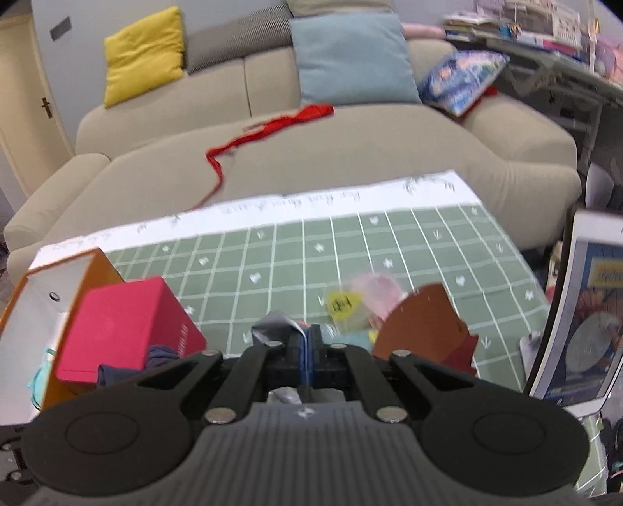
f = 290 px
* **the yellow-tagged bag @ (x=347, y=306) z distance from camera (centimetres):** 31.0
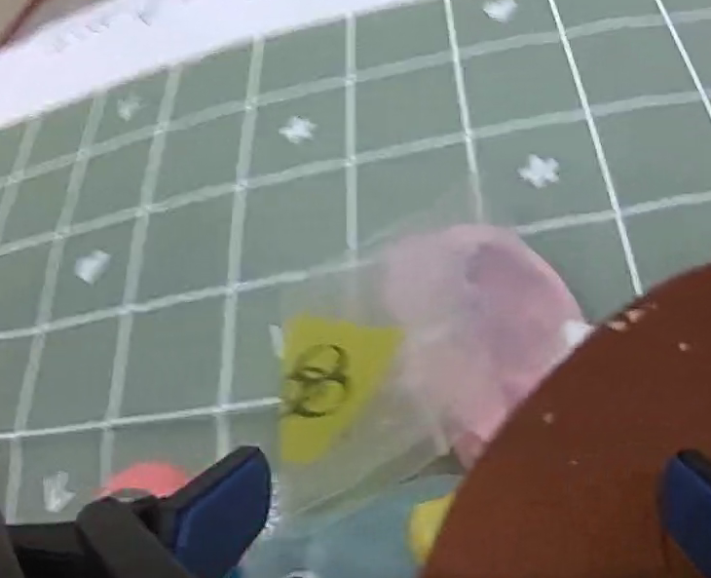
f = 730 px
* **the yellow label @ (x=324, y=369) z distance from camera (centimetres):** 20.1
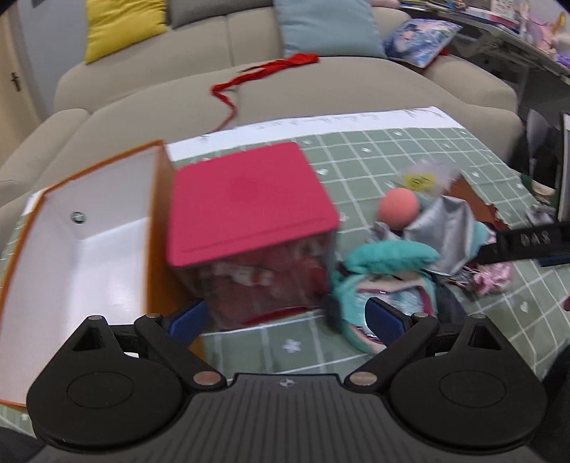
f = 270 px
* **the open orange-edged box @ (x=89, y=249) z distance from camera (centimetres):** 32.5
